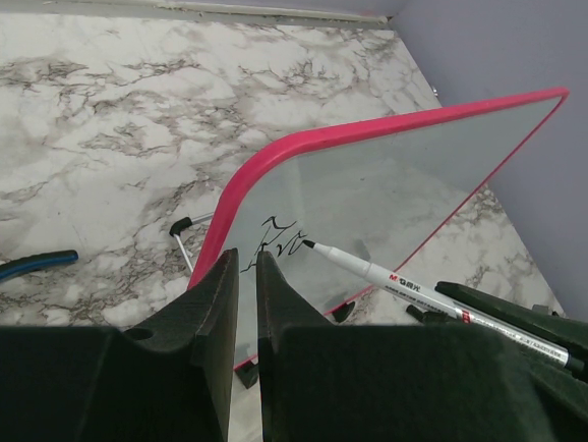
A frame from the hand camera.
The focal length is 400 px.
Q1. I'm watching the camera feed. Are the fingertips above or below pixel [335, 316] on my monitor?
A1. above

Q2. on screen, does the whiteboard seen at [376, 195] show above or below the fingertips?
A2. above

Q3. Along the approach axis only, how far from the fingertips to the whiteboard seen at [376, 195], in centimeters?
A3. about 6.2 centimeters

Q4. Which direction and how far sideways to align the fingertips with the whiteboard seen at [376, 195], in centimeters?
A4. right 6.6 centimeters

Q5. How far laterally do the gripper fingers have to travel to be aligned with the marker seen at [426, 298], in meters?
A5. right 0.083 meters

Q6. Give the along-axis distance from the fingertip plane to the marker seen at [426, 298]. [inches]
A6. about 0.3 inches

